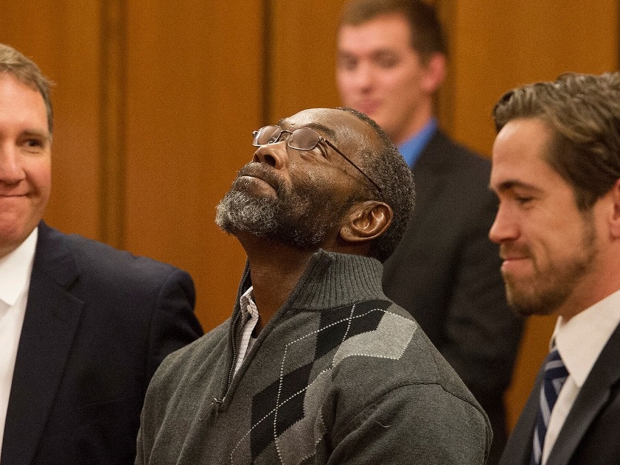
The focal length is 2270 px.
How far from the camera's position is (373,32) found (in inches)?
252

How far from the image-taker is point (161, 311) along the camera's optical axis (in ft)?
14.3

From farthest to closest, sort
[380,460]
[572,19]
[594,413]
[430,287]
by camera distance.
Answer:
1. [572,19]
2. [430,287]
3. [594,413]
4. [380,460]

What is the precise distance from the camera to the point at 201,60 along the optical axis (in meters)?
7.80

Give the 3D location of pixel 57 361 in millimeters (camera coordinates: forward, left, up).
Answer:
(4257, 473, -242)

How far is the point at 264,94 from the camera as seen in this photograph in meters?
7.63

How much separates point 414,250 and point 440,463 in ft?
9.66

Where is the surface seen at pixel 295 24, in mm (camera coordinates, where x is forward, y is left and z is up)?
(7489, 46, 685)

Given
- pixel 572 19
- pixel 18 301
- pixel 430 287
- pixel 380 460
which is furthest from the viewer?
pixel 572 19

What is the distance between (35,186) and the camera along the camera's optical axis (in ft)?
14.7

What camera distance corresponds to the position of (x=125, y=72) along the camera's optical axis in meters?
7.99

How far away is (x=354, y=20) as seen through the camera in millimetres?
6447

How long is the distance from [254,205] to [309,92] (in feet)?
13.5

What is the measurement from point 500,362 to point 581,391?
1.75m

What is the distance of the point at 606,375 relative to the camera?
3.82 metres

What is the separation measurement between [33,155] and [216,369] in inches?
46.7

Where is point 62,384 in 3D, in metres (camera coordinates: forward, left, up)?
(4.24, 0.46, -0.28)

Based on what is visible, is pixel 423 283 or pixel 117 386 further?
pixel 423 283

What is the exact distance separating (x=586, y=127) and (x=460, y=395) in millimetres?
1112

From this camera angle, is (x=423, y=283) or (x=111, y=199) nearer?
(x=423, y=283)

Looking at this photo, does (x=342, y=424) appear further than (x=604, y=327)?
No

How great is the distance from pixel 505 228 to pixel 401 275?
5.04 ft

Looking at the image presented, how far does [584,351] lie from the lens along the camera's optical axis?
4.02 metres
